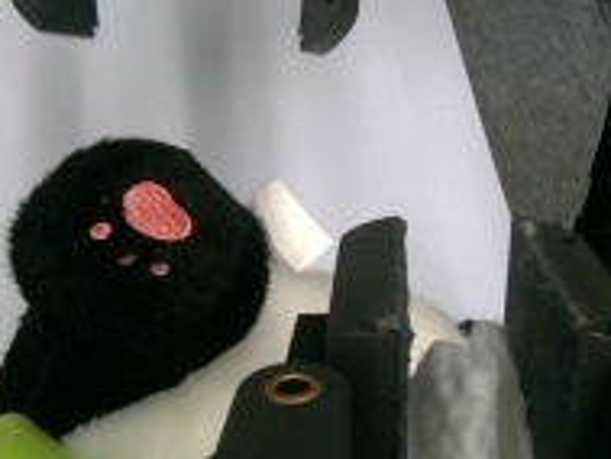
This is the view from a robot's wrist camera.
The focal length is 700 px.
For my depth test, please say which of the spot at (421, 24) and the spot at (185, 185) is the farther object.
[A] the spot at (421, 24)
[B] the spot at (185, 185)
A

What distance is the spot at (260, 192) from the camera at?
[A] 28.6 inches
[B] 17.7 inches
[C] 11.0 inches
[D] 46.1 inches
C

i need the depth for the spot at (599, 172)
[A] 40.9 inches
[B] 20.1 inches
B

What's the depth of the spot at (328, 373) in this frame?
[A] 1.4 inches
[B] 6.1 inches
[C] 0.6 inches
[D] 2.9 inches
D

Of the spot at (121, 111) and the spot at (531, 140), which is a longer way from the camera?
[A] the spot at (531, 140)
[B] the spot at (121, 111)
A

how far the spot at (121, 111) from the spot at (599, 172)
[A] 14.4 inches
[B] 24.1 inches
A

